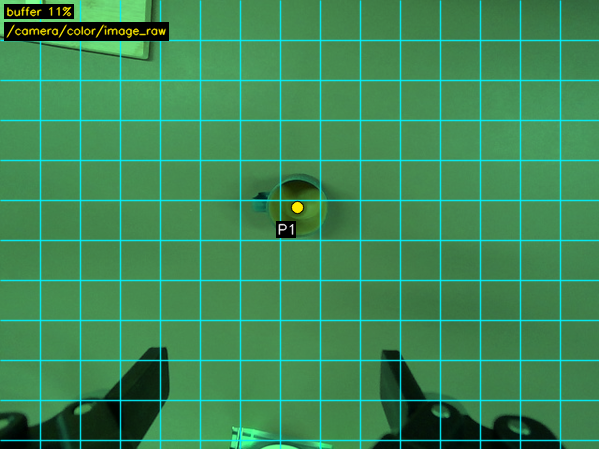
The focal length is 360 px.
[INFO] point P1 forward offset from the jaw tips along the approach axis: 0.423 m.
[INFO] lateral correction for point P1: Right: 0.007 m.
